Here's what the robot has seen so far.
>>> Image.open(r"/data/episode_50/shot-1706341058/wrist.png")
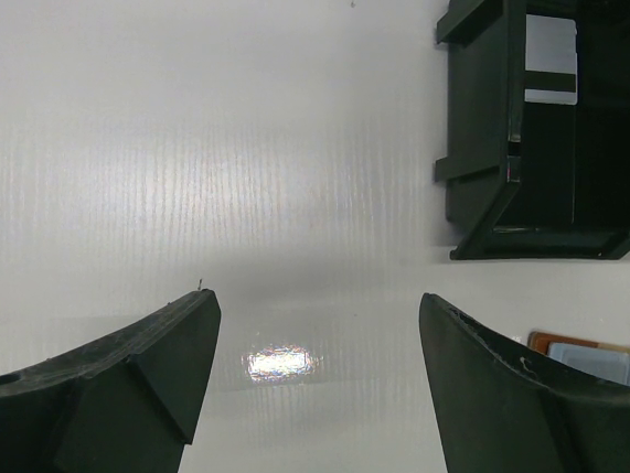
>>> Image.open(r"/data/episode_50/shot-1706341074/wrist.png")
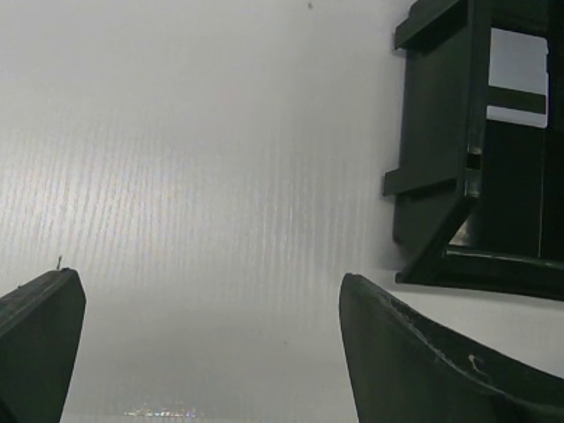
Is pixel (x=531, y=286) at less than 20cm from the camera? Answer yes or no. no
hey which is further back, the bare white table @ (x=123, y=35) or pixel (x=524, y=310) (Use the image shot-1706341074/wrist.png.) pixel (x=524, y=310)
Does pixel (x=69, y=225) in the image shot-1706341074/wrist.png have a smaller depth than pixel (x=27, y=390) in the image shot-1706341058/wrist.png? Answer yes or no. no
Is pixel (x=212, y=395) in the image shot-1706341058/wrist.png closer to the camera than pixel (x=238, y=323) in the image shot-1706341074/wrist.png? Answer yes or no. yes
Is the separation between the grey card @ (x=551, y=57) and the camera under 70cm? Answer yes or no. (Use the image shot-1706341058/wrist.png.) yes
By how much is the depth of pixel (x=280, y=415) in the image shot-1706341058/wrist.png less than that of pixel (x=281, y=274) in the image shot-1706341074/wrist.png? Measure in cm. 4.2cm
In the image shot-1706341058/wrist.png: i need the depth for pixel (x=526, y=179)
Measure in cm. about 28.8cm
